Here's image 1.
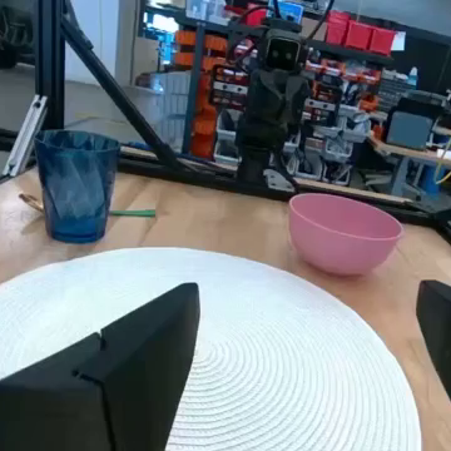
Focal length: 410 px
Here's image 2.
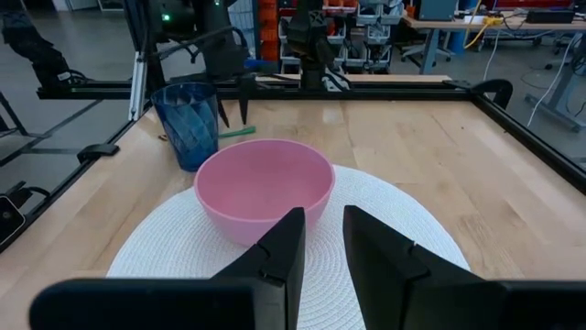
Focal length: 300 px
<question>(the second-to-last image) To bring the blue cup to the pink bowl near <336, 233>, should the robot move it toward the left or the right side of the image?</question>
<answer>right</answer>
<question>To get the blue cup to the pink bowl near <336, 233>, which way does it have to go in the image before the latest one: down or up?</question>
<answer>down</answer>
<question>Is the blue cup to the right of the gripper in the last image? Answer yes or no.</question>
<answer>No</answer>
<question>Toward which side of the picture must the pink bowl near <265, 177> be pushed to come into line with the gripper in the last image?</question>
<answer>right</answer>
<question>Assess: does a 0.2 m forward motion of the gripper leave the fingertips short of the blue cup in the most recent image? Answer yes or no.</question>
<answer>Yes</answer>
